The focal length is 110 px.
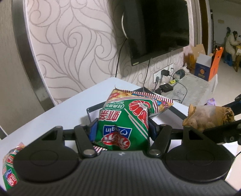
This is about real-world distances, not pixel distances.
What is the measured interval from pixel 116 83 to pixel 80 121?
213 mm

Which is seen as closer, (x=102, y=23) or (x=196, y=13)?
(x=102, y=23)

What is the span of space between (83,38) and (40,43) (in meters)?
0.201

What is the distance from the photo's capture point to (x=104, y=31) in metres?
0.499

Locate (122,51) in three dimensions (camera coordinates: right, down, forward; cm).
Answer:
(0.7, -24.1, 61.2)

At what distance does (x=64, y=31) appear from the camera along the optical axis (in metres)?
0.383

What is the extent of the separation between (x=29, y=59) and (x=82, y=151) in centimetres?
42.2

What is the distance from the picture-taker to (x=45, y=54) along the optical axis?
0.371m

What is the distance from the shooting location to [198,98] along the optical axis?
0.778 m

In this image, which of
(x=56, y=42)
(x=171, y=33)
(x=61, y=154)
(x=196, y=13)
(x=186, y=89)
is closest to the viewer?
(x=61, y=154)

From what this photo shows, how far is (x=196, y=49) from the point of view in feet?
3.362

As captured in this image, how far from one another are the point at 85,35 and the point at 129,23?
0.726ft

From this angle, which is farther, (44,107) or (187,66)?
(187,66)

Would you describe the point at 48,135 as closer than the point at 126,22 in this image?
Yes

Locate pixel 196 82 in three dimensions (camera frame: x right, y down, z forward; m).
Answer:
(0.778, -0.113, 0.967)

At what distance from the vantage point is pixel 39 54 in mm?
350

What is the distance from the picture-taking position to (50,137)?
0.240 feet

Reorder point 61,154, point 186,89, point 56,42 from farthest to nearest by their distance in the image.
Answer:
1. point 186,89
2. point 56,42
3. point 61,154

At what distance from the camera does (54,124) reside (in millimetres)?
282

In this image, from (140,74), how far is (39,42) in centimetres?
64.4

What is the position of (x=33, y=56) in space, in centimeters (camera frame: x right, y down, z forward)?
(-32.6, -13.6, 29.5)

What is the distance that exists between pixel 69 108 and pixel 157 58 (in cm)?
73.9

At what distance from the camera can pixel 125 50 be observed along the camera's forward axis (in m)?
0.621
